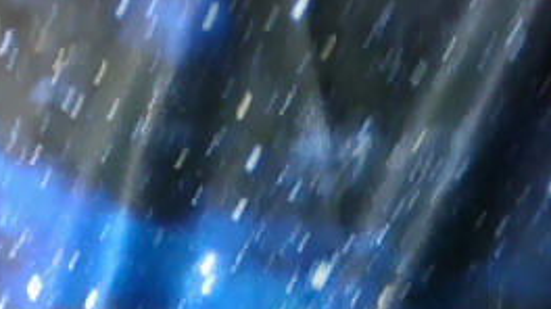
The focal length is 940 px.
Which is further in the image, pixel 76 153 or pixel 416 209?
pixel 76 153

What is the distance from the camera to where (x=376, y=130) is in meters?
0.396

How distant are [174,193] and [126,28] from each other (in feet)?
0.238

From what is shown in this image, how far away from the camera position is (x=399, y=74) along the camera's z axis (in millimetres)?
393

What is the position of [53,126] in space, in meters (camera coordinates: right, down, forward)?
(-0.096, -0.011, 0.419)

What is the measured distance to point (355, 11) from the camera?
15.56 inches

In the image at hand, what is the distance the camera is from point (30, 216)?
0.423 m

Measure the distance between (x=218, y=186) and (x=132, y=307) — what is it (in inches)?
2.56

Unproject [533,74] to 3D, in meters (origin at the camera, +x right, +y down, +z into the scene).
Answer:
(0.102, -0.031, 0.379)

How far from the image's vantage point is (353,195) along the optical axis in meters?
0.398

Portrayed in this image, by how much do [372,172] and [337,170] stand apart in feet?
0.049

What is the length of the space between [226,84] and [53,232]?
0.327 feet

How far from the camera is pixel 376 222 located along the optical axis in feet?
1.301

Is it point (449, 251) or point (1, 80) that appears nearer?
point (449, 251)

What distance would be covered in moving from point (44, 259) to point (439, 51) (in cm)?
19.1

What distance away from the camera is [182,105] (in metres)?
0.409

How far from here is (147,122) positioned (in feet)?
1.350

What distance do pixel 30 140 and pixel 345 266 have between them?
147 mm

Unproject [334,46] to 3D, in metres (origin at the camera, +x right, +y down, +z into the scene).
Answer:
(0.024, -0.043, 0.397)

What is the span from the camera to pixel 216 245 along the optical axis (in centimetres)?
40.7

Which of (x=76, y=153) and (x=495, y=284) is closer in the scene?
(x=495, y=284)
